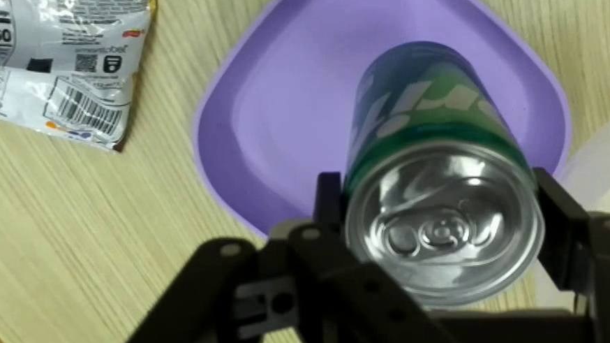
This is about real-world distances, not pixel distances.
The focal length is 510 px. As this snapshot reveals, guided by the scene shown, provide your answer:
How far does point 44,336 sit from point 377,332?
0.43 meters

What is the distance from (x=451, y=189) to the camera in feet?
0.45

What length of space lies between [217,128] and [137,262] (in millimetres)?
140

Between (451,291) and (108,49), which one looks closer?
(451,291)

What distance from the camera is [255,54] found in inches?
11.05

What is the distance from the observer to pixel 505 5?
0.850 ft

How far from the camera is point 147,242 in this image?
1.218ft

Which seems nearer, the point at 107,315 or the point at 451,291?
the point at 451,291

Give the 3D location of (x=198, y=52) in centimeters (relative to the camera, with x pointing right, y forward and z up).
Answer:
(-6.1, 29.3, 6.8)

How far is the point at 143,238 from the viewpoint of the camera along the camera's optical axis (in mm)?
369

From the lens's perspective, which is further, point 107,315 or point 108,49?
point 107,315

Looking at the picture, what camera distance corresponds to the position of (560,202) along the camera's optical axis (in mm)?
135

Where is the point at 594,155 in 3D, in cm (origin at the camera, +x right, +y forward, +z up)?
(13.8, 23.4, 0.8)

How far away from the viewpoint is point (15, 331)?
0.43 metres

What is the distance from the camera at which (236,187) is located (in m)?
0.32

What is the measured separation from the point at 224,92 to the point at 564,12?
0.620ft

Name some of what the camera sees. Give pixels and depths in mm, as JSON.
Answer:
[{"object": "silver bag", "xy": [26, 37], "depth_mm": 271}]

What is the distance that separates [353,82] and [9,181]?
0.24 metres
